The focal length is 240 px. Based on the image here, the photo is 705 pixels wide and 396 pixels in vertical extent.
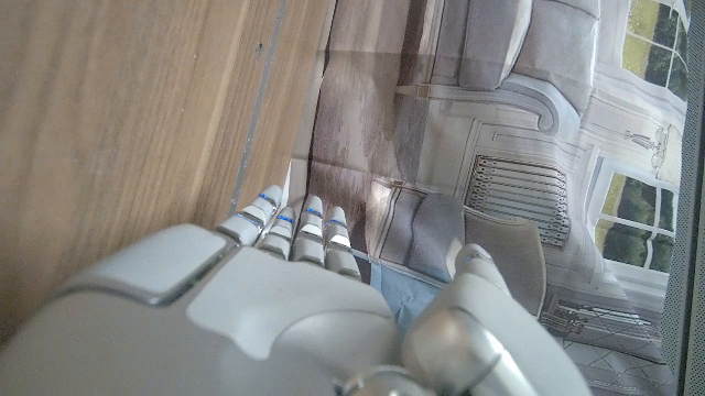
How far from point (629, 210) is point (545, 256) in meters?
0.225

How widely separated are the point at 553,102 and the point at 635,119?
205 millimetres

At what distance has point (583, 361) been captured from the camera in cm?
50.3

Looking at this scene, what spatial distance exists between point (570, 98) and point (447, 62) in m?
0.245

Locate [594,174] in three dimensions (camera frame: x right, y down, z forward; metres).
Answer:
(0.491, -0.062, 0.505)

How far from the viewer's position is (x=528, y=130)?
0.462 meters

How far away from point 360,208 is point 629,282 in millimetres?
597

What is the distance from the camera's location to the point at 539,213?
46.8cm

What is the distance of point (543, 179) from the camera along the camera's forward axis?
0.459m

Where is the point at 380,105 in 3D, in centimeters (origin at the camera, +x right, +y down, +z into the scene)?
(5.4, -20.7, 54.0)

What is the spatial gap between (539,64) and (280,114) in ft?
1.612

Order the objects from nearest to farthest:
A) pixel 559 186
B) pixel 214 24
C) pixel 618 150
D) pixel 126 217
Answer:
pixel 126 217 → pixel 214 24 → pixel 559 186 → pixel 618 150

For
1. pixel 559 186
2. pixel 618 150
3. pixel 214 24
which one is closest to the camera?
pixel 214 24

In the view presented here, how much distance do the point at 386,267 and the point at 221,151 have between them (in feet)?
1.157

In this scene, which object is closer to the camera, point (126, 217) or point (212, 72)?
point (126, 217)

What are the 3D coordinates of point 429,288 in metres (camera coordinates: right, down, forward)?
(0.143, 0.149, 0.480)

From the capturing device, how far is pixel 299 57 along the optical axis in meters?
0.395

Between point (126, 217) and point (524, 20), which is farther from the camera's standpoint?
point (524, 20)

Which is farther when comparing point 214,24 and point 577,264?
point 577,264

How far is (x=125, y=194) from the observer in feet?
0.398

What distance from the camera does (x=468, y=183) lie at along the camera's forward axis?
50.3cm

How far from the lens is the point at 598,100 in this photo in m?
0.486

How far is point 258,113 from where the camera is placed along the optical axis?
0.899ft
